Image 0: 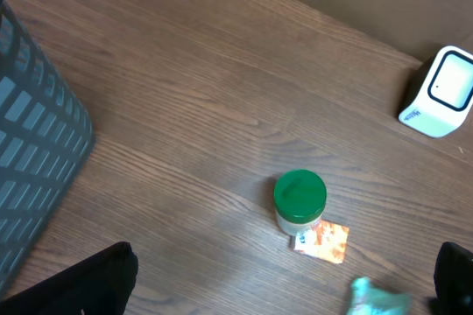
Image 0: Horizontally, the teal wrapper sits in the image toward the right.
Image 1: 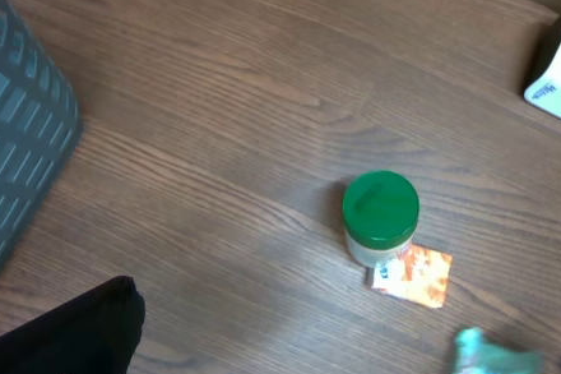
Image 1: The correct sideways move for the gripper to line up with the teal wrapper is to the right.
